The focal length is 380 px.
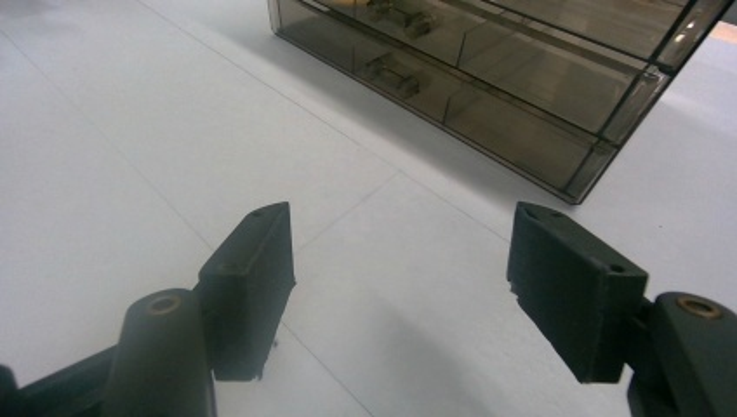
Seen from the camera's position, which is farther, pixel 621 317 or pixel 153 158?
pixel 153 158

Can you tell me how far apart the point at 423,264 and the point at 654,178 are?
5.47 inches

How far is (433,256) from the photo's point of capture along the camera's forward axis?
162 mm

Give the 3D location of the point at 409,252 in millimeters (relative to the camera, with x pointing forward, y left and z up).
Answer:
(163, -18, -19)

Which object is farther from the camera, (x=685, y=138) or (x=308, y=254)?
(x=685, y=138)

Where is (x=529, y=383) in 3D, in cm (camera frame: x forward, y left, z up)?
(13.1, -5.6, -6.1)

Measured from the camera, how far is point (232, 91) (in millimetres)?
231

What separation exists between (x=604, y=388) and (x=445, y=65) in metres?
0.153

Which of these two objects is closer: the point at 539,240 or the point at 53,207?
the point at 539,240

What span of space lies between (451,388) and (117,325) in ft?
0.399

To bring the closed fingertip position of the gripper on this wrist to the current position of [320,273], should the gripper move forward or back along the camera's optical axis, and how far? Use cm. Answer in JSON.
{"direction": "forward", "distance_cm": 4.1}

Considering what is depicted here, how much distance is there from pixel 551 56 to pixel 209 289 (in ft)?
0.507

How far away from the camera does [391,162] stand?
0.648 ft

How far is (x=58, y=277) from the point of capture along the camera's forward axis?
0.486 ft

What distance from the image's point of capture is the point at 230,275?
0.067m

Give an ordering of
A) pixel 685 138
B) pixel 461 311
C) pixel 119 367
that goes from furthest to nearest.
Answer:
pixel 685 138 → pixel 461 311 → pixel 119 367

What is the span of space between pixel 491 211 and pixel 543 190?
0.032 meters

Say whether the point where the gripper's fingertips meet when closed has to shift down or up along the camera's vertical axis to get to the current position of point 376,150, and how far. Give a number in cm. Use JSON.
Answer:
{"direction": "up", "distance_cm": 3.7}

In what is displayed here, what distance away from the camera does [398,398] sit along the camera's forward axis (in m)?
0.126

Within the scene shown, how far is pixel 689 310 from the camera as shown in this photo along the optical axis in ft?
0.202

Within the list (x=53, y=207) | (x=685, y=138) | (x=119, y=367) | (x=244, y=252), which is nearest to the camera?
(x=119, y=367)

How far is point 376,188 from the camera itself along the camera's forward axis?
0.185 meters

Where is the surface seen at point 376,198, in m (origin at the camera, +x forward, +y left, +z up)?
(0.181, -0.004, 0.004)

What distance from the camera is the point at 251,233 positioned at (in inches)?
3.23

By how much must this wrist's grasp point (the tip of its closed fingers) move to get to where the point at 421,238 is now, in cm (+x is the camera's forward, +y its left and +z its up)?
(5.5, -1.5, -0.7)

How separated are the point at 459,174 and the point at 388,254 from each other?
6.2 cm

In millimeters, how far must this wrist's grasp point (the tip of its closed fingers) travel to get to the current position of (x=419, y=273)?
50
